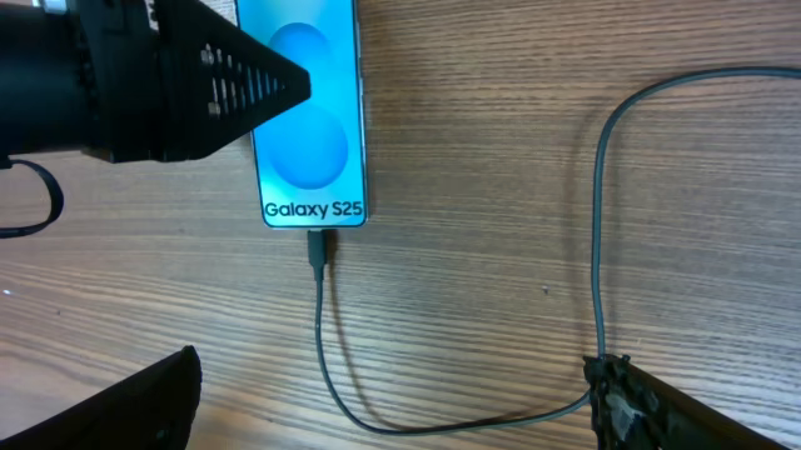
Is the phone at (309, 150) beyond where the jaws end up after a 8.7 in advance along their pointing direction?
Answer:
no
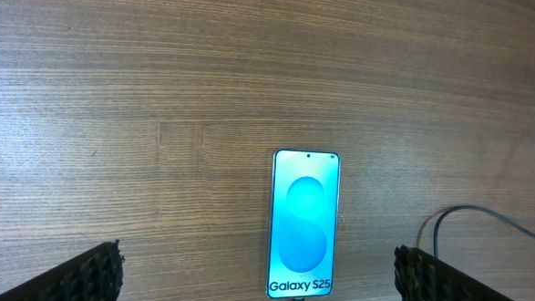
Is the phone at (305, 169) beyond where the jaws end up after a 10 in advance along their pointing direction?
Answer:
no
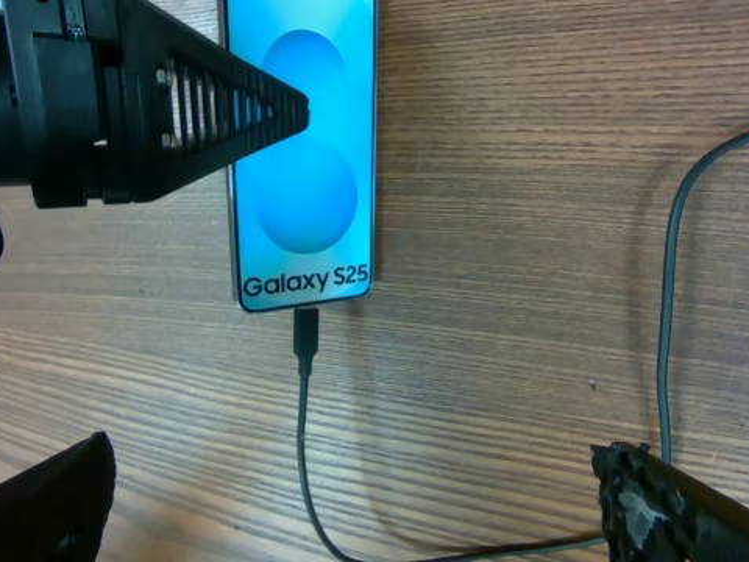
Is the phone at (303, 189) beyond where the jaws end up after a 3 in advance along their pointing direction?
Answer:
yes
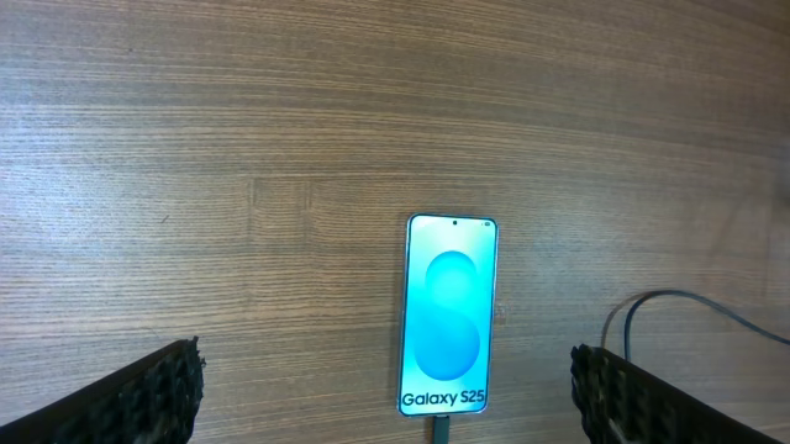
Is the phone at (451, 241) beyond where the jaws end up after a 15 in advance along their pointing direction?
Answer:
no
